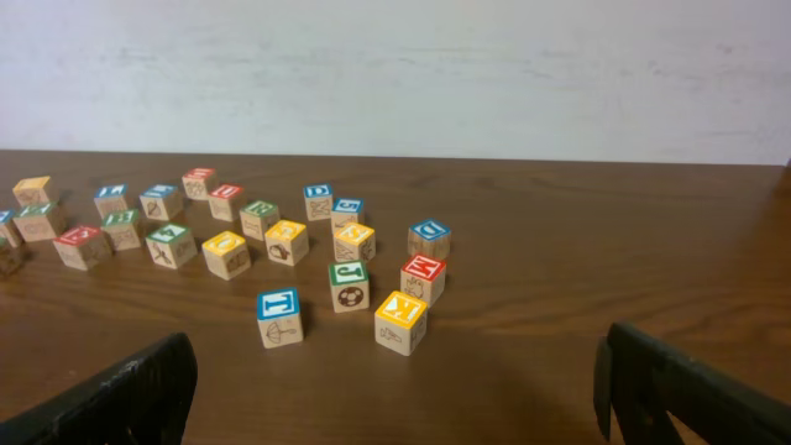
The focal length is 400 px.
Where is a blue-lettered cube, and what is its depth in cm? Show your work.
Position in the image: (278, 319)
Endpoints: (275, 291), (283, 345)
Size in pixels = sqrt((283 - 275)^2 + (345 - 291)^2) = 55 px
True size: about 4.1 cm
Depth = focal length * true size / size in pixels = 400 * 4.1 / 55 = 29.8 cm
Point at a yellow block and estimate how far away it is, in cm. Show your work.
Position in the image: (402, 309)
Endpoints: (384, 301), (419, 317)
Size in pixels = sqrt((419 - 384)^2 + (317 - 301)^2) = 38 px
True size: about 3.0 cm
Depth = focal length * true size / size in pixels = 400 * 3.0 / 38 = 31.6 cm
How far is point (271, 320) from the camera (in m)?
0.29
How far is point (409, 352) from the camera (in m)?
0.30
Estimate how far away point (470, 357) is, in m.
0.30
